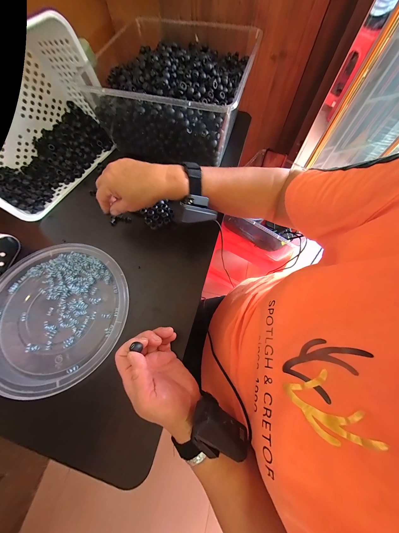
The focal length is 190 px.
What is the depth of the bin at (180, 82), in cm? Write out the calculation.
Edges: (76, 76), (248, 76)
True span ≈ 39.0 cm
Span in pixels = 248 - 76 = 172 px
Depth = focal length * true span / span in pixels = 190 * 39.0 / 172 = 43.1 cm
